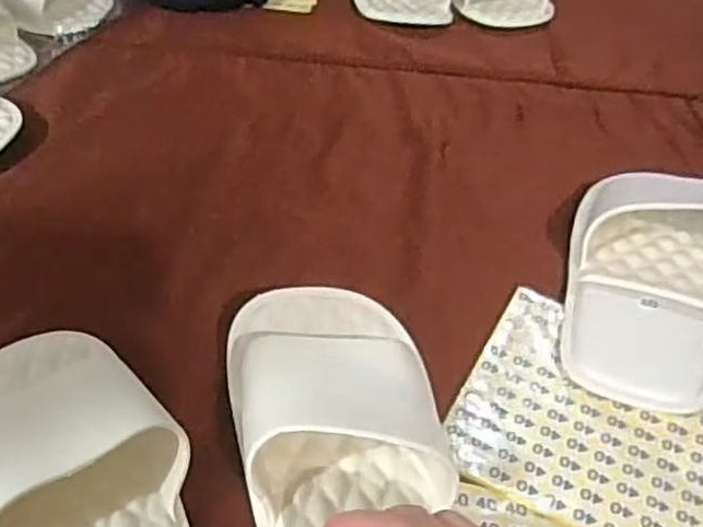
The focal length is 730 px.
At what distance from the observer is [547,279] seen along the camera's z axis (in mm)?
513

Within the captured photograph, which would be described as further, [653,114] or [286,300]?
[653,114]

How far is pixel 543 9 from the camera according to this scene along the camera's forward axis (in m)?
0.847

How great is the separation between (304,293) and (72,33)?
0.427 meters

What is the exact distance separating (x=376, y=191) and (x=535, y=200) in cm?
11.4

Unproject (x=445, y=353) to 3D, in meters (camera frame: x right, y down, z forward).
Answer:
(0.051, 0.054, 0.445)

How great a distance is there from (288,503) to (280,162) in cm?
31.4

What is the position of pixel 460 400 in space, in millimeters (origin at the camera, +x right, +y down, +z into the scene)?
(57, 77, 418)

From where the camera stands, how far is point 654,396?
440 millimetres

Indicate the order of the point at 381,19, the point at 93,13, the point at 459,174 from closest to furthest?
1. the point at 459,174
2. the point at 93,13
3. the point at 381,19

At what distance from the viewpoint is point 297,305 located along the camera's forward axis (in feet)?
1.353

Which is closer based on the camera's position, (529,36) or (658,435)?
(658,435)

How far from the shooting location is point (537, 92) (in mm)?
727

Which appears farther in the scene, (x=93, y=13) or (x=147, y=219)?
(x=93, y=13)

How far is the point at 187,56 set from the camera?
0.679 metres

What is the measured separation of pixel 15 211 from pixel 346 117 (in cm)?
29.1

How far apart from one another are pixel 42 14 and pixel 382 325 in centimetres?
48.4

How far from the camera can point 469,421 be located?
0.407m

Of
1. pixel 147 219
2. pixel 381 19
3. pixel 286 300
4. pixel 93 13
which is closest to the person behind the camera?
pixel 286 300

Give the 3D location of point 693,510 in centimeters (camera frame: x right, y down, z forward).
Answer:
(16.2, 12.3, 39.1)

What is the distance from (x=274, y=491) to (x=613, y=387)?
0.687 feet

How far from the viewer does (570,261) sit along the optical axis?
1.718 feet

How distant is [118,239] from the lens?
47.8cm
